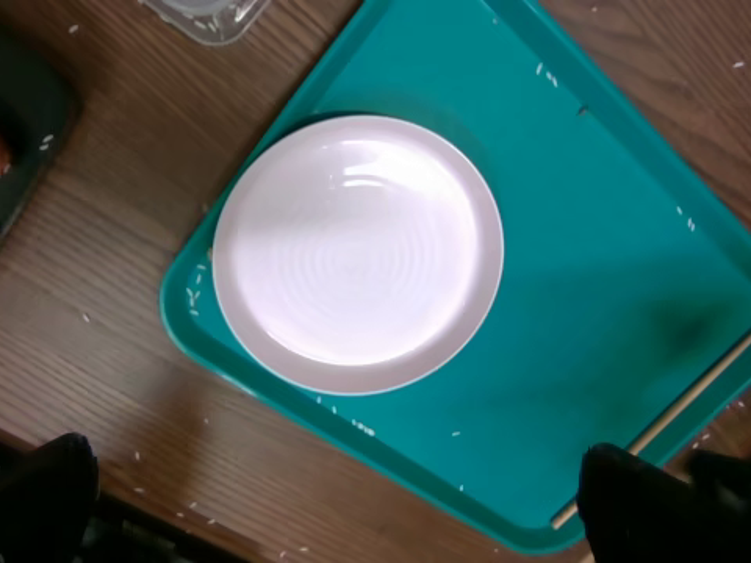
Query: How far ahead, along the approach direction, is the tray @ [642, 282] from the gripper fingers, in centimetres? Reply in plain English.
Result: The remaining forward travel before the fingers are even with the tray @ [642, 282] is 26.8 centimetres.
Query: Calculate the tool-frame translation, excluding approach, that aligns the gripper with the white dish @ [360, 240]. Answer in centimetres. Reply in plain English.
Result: The in-plane displacement from the gripper axis to the white dish @ [360, 240] amounts to 1.3 centimetres to the right and 5.0 centimetres down.
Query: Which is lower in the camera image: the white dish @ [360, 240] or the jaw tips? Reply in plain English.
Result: In the camera image, the jaw tips appear lower than the white dish @ [360, 240].
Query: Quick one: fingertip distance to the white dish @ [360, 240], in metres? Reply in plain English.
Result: The gap from the gripper tips to the white dish @ [360, 240] is around 0.249 metres.
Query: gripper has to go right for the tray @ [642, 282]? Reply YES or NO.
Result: YES.
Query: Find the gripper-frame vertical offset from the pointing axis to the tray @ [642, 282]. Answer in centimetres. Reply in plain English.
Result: The gripper's vertical error to the tray @ [642, 282], expressed in its own frame, is 9.2 centimetres down.
